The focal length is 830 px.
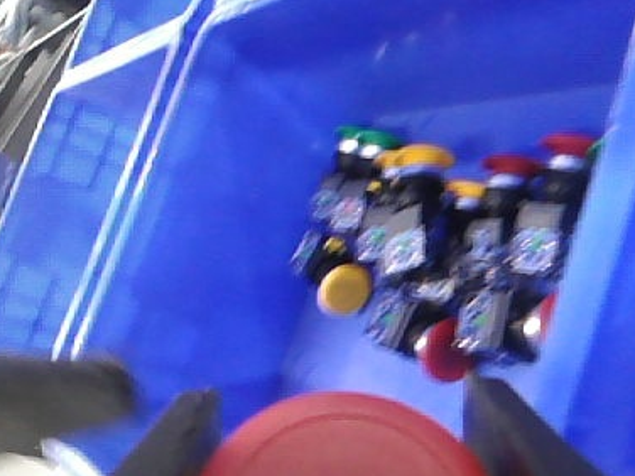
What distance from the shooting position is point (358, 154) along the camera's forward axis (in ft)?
1.990

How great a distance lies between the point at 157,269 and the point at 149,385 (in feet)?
0.274

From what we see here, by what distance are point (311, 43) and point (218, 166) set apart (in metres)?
0.119

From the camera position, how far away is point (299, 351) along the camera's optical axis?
0.638 m

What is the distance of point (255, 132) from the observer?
0.632 m

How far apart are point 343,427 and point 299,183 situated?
562 mm

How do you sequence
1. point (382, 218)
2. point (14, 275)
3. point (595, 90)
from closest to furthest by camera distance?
point (595, 90) < point (382, 218) < point (14, 275)

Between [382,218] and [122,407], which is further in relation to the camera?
[382,218]

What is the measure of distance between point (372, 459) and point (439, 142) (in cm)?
50.4

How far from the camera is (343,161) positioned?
62.4 cm

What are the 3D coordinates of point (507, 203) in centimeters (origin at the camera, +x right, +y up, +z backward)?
(10.7, 2.0, -46.7)

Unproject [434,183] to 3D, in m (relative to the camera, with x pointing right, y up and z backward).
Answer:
(0.073, 0.034, -0.515)

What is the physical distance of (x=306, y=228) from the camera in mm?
657

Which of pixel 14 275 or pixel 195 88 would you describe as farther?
pixel 14 275

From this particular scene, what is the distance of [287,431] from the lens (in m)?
0.093

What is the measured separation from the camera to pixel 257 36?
58.8cm

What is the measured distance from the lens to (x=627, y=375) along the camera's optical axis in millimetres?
232

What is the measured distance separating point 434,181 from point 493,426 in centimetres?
42.5

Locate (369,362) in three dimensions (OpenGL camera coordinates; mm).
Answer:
(35, -84, -567)

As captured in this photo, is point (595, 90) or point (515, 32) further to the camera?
point (595, 90)

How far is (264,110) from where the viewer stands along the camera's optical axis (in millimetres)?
635

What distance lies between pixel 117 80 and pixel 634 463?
2.297 feet

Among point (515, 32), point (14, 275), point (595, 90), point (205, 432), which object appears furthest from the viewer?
point (14, 275)
